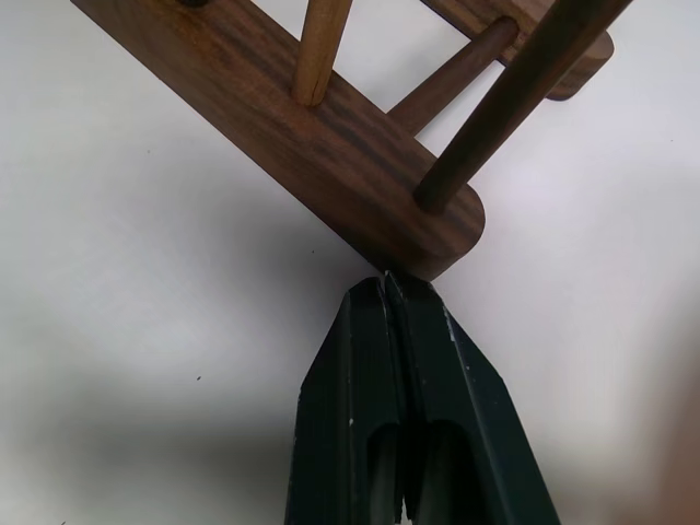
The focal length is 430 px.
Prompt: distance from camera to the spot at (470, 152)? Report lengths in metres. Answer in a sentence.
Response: The spot at (470, 152) lies at roughly 0.074m from the camera.

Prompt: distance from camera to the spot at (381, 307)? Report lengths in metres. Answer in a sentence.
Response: The spot at (381, 307) lies at roughly 0.081m from the camera.

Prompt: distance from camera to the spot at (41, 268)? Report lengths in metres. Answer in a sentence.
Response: The spot at (41, 268) lies at roughly 0.090m from the camera.

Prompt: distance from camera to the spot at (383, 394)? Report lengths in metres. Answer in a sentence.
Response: The spot at (383, 394) lies at roughly 0.061m from the camera.

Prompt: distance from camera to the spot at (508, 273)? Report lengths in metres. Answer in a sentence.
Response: The spot at (508, 273) lies at roughly 0.112m from the camera.

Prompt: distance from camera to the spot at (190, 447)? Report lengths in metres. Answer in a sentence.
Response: The spot at (190, 447) lies at roughly 0.084m from the camera.

